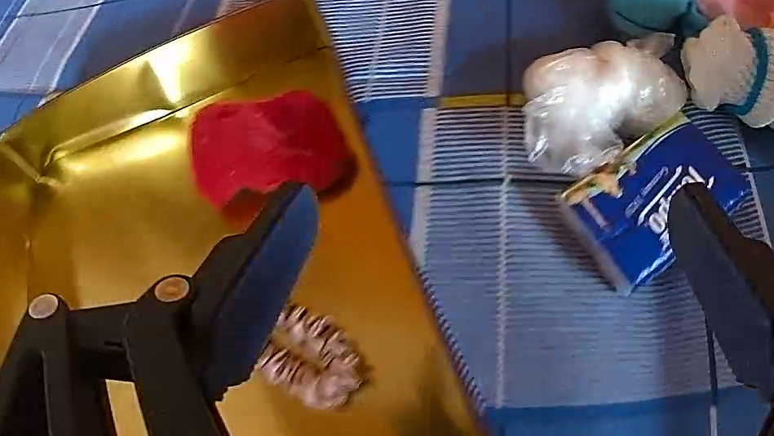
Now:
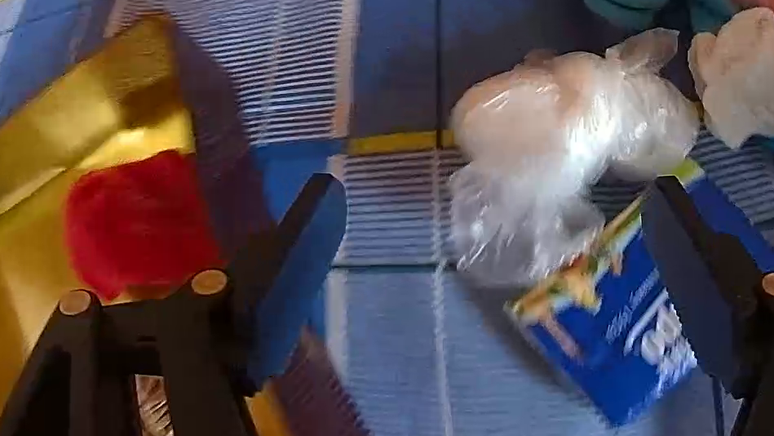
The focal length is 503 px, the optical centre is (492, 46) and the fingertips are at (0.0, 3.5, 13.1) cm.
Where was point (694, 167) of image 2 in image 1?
[682, 116]
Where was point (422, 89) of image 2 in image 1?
[495, 68]
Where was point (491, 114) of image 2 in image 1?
[553, 70]
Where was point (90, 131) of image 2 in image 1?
[209, 80]
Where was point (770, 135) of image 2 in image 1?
[733, 103]
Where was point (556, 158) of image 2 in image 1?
[591, 104]
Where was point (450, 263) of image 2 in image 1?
[513, 178]
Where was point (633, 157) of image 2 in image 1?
[643, 111]
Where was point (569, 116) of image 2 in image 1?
[601, 75]
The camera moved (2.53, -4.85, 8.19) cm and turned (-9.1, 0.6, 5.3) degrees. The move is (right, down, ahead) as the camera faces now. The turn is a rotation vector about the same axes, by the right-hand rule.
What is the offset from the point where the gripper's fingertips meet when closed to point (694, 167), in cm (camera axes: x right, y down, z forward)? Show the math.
In image 1: (682, 116)
Lens distortion: noticeable, but triangulation still works here
With the camera's turn undone = (682, 116) rotated by (9.1, -0.6, -5.3) degrees = (677, 18)
Shift in y = 18 - 167 = -149 px
Pixels from centre = 18 - 46 = -28 px
Depth = (focal length * move down - pixels from centre * move ahead) / shift = (503 * (-4.85) - (-28) * 8.19) / (-149) = (-2439.55 - (-229.32)) / (-149) = -2210.23 / (-149) = 14.8 cm
Right of the camera: about 6.4 cm
Down from the camera: about 3.9 cm
From the fingertips = (right, down, depth) - fingertips = (6.4, 3.9, 14.8) - (0.0, 3.5, 13.1) = (6.4, 0.4, 1.7) cm
Would closing now pinch that exact spot? no
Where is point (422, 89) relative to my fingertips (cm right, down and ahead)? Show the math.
In image 1: (495, 68)
Lens distortion: small
With the camera's turn undone = (495, 68) rotated by (9.1, -0.6, -5.3) degrees = (488, -12)
Shift in y = -12 - 89 = -101 px
Pixels from centre = -12 - 46 = -58 px
Depth = (focal length * move down - pixels from centre * move ahead) / shift = (503 * (-4.85) - (-58) * 8.19) / (-101) = (-2439.55 - (-475.02)) / (-101) = -1964.53 / (-101) = 19.5 cm
Right of the camera = (x - centre x) * depth / focal length = (422 - 492) * 19.5 / 503 = -2.7 cm
Down from the camera = (y - centre y) * depth / focal length = (89 - 46) * 19.5 / 503 = 1.7 cm
From the fingertips = (right, down, depth) - fingertips = (-2.7, 1.7, 19.5) - (0.0, 3.5, 13.1) = (-2.7, -1.8, 6.4) cm
Would closing now pinch that exact spot? no
